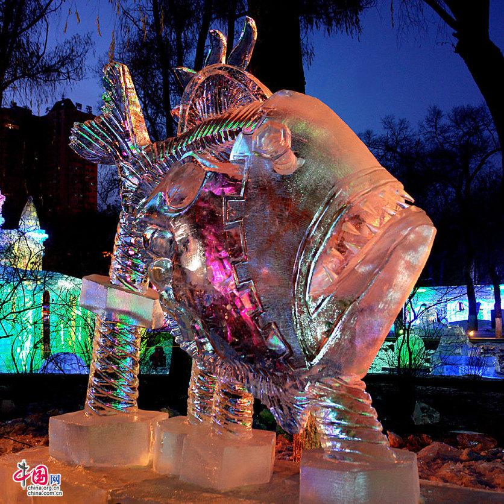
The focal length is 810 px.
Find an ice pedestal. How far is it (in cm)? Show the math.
Pixel: (213, 455)
Opposite edges: (152, 447), (272, 463)
Span in the image = sqrt((272 - 152)**2 + (463 - 447)**2) = 121 px
Real span ~ 58.2 cm
Depth = focal length * real span / span in the image = 810 * 58.2 / 121 = 389.6 cm
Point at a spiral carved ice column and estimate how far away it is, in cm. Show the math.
Pixel: (119, 333)
Opposite edges: (106, 415), (131, 214)
Span in the image = sqrt((131 - 106)**2 + (415 - 214)**2) = 203 px
Real span ~ 109.4 cm
Depth = focal length * real span / span in the image = 810 * 109.4 / 203 = 436.5 cm
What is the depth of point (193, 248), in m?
3.77
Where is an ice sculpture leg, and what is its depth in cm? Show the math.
Pixel: (110, 383)
Opposite edges: (99, 465), (125, 289)
Span in the image = sqrt((125 - 99)**2 + (465 - 289)**2) = 178 px
Real span ~ 94.6 cm
Depth = focal length * real span / span in the image = 810 * 94.6 / 178 = 430.5 cm
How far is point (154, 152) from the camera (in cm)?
423.1
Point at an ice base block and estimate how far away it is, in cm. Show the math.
Pixel: (103, 437)
Opposite edges: (49, 441), (151, 435)
Span in the image = sqrt((151 - 49)**2 + (441 - 435)**2) = 102 px
Real span ~ 53.8 cm
Depth = focal length * real span / span in the image = 810 * 53.8 / 102 = 427.2 cm
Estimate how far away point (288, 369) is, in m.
3.64
